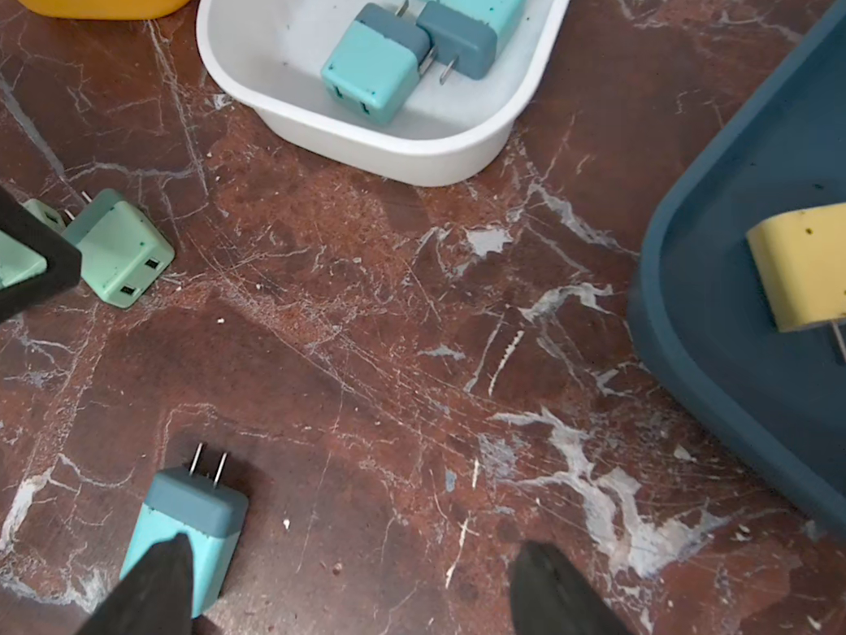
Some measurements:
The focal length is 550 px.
Would moving the gripper ahead by 41 millimetres carry its fingertips past the loose light blue plug at pixel column 213, row 523? Write 1 for yes and 0 for no.

0

Should the gripper translate right or left in the image frame to decrease separation from the loose light blue plug at pixel column 213, row 523?

Left

